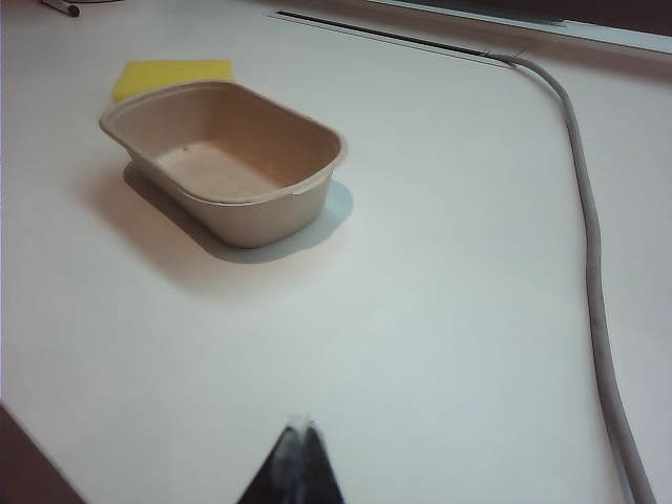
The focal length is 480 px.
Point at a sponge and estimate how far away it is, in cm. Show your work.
Location: (141, 76)
Opposite edges: (115, 83), (230, 61)
Apparent size = √((230 − 115)² + (83 − 61)²) = 117 px
Physical size ≈ 11.0 cm
Distance = focal length × physical size ÷ apparent size = 480 × 11.0 ÷ 117 = 45.1 cm
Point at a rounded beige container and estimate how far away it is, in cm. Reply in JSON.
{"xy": [246, 163], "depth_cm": 38.6}
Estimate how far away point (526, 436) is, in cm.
20.8
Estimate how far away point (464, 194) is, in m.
0.350
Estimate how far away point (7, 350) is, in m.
0.247
